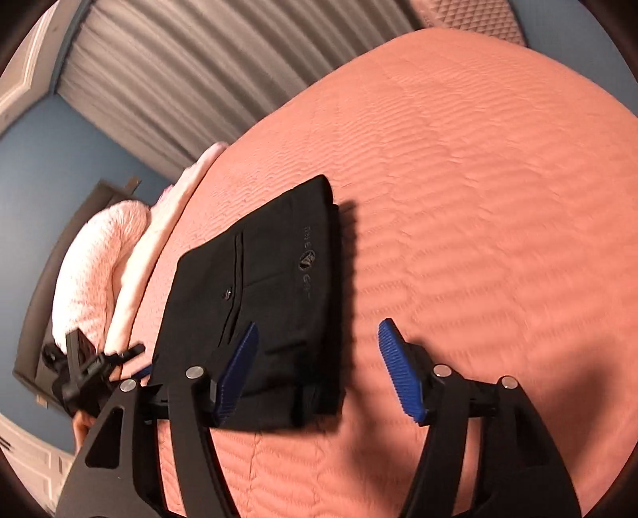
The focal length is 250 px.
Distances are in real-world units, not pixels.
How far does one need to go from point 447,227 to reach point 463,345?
0.089 metres

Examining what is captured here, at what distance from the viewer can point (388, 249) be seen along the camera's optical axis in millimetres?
192

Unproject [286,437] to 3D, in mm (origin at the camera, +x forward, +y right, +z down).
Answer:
(153, -23, 139)

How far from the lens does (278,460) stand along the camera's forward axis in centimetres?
14.2

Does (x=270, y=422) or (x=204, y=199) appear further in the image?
(x=204, y=199)

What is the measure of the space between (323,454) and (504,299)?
157mm

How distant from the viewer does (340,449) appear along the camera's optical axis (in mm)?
127

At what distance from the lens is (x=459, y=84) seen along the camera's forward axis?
0.234 metres

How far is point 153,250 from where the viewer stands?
676mm

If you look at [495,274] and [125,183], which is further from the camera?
[125,183]

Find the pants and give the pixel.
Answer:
[270, 279]

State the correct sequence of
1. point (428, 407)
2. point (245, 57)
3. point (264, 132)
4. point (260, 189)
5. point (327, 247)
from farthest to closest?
point (245, 57) > point (264, 132) > point (260, 189) > point (327, 247) > point (428, 407)

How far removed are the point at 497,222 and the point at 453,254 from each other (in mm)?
43

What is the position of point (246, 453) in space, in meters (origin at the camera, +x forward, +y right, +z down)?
(0.159, -0.062, 0.171)

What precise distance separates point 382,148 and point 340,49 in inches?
48.01

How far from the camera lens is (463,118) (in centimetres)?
20.2

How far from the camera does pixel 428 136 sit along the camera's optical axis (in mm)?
223

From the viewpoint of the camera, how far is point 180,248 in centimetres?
55.6
